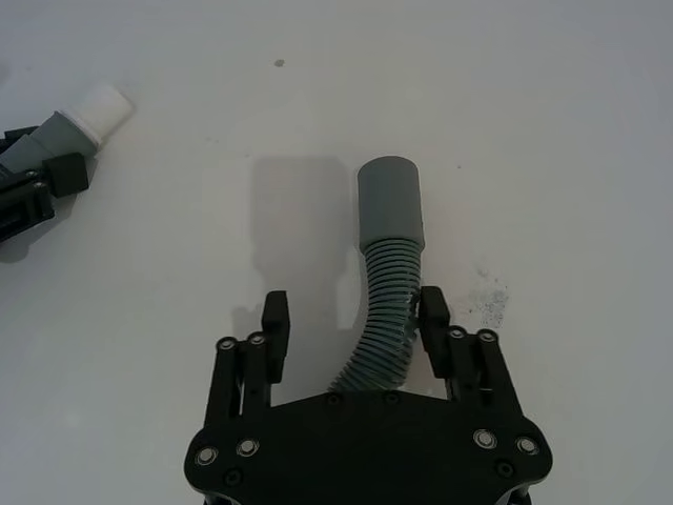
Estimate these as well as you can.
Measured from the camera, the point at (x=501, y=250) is 17.9 centimeters away.
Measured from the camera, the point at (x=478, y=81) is 20.6 centimeters away.
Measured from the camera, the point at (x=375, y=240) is 16.1 centimeters away.
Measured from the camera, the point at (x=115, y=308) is 18.2 centimeters away.
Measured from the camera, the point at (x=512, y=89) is 20.3 centimeters away.
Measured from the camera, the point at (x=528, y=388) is 16.2 centimeters away.
